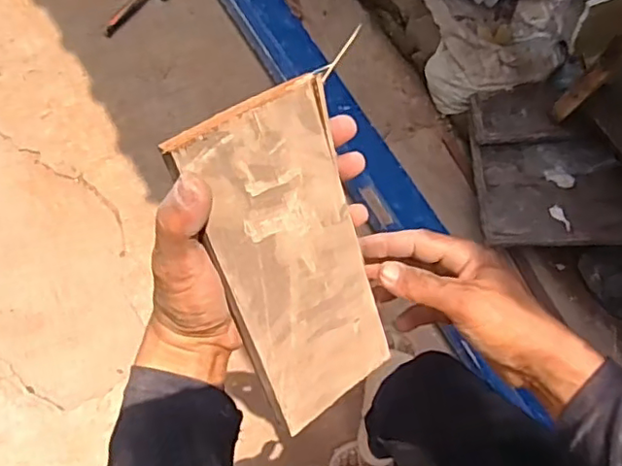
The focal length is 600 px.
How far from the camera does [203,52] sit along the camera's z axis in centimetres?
160.4

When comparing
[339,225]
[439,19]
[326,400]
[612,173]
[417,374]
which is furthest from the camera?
[439,19]

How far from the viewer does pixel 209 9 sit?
64.39 inches

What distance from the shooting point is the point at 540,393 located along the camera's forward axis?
41.6cm

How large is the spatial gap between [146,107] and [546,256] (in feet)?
3.553

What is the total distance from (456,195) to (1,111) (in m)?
1.195

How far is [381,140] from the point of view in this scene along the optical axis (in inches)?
58.68

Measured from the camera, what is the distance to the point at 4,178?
4.964ft

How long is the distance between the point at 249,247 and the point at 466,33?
4.198 ft

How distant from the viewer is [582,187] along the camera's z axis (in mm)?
1378

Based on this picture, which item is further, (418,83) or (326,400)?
(418,83)

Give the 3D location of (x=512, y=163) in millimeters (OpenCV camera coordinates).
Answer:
(475, -164, 1414)

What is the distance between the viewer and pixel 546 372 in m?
0.403

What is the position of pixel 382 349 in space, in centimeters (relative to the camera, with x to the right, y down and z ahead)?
(5.6, 9.2, 47.3)

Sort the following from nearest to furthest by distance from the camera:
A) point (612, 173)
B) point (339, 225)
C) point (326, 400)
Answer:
point (339, 225) < point (326, 400) < point (612, 173)

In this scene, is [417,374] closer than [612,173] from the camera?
Yes

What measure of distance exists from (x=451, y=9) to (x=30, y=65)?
112.0cm

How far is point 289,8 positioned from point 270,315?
138.2cm

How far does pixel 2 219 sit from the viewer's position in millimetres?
1481

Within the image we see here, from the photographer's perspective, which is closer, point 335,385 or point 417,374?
point 335,385

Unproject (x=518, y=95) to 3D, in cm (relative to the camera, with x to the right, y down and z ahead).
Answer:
(49.3, -32.7, 142.6)

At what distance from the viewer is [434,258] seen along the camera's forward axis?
0.445 metres

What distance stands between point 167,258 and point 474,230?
123.0cm
